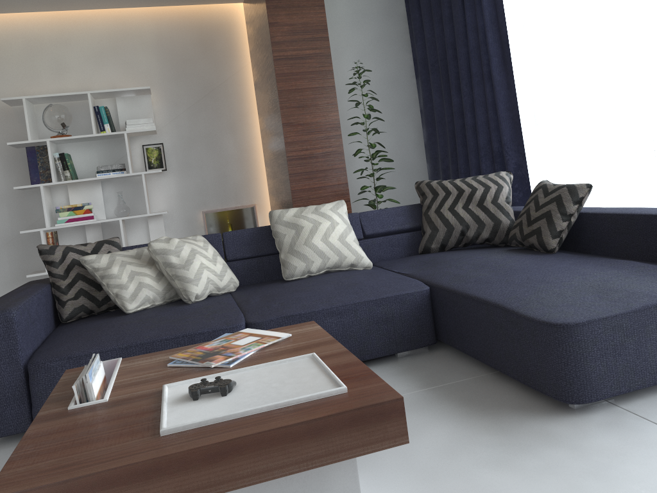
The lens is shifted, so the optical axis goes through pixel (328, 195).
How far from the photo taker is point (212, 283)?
112 inches

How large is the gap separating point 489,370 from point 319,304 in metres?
0.73

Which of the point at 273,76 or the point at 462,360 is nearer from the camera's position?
the point at 462,360

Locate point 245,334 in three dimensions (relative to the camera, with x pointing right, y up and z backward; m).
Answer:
(-0.27, -0.45, -1.86)

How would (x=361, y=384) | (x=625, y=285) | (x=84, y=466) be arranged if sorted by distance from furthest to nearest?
(x=625, y=285) → (x=361, y=384) → (x=84, y=466)

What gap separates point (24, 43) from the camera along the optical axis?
4.85 m

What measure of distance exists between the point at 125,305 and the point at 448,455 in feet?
5.35

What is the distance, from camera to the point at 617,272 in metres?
2.19

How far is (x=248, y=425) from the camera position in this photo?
3.80 feet

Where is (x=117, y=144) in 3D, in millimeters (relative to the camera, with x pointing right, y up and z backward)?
(-1880, 455, -5040)

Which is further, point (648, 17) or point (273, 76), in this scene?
point (273, 76)

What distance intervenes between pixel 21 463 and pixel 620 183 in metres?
3.28

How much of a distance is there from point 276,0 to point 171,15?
1.41 m

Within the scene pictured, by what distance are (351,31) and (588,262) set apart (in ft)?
12.2

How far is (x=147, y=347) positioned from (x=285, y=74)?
8.48 ft

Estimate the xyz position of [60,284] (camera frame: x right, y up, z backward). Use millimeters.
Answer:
(-1282, -425, -2713)

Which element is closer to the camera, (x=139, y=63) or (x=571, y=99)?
(x=571, y=99)

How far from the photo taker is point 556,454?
1533 mm

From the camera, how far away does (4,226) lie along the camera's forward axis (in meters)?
4.80

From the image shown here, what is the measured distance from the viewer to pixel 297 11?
4.29m

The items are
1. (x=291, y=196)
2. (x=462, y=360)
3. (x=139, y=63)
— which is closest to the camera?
(x=462, y=360)

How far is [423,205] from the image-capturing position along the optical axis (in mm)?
3439

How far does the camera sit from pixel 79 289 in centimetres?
274
